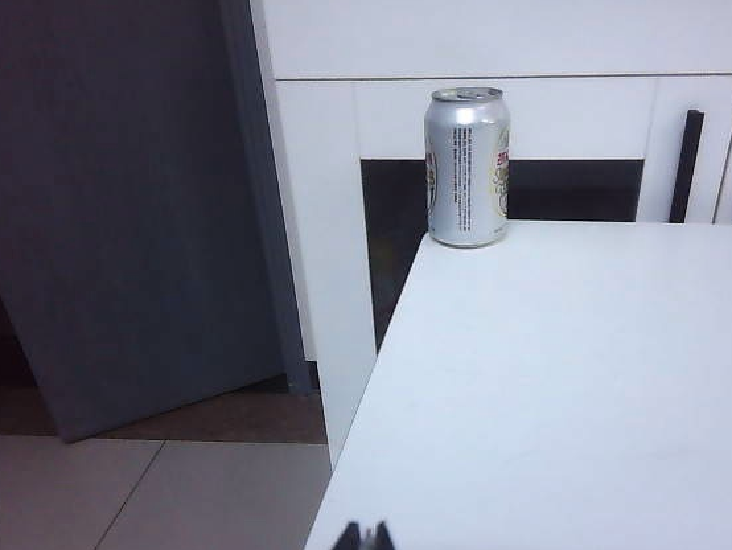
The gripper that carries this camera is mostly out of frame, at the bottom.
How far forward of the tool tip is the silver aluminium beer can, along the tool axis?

0.377 metres

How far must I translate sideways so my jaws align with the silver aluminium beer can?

0.037 metres right

